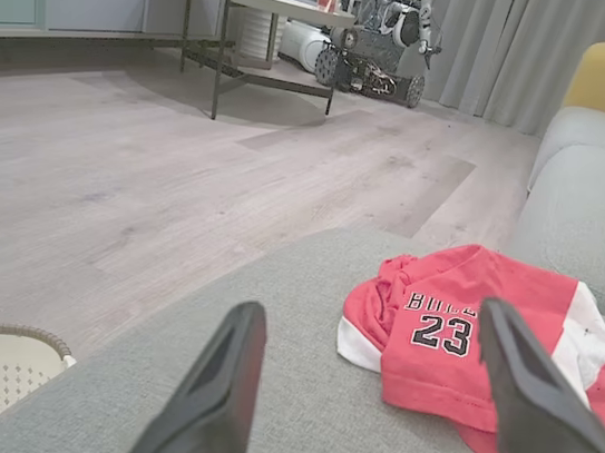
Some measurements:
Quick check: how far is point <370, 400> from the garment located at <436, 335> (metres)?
Around 0.057 m, point to point.
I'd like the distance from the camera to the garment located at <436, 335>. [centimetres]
About 32.9 cm.
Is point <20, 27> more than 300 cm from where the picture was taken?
nope
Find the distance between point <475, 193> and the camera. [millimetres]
About 2057 mm.
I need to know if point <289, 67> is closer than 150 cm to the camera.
nope
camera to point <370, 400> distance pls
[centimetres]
It's roughly 32.1 cm from the lens.
